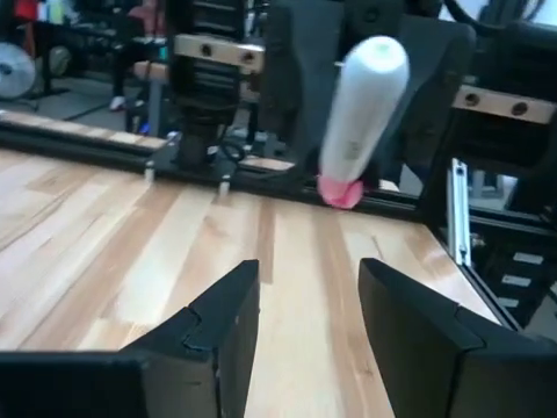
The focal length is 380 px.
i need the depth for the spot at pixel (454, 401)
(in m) It's about 0.061 m away.
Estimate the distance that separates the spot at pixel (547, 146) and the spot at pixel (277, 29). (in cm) Close to 12.7 cm.
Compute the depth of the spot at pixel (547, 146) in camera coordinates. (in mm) 163 mm.
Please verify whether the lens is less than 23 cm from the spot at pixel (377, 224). nope
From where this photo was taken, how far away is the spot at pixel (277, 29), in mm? About 150 mm.
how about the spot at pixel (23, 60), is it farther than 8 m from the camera nope
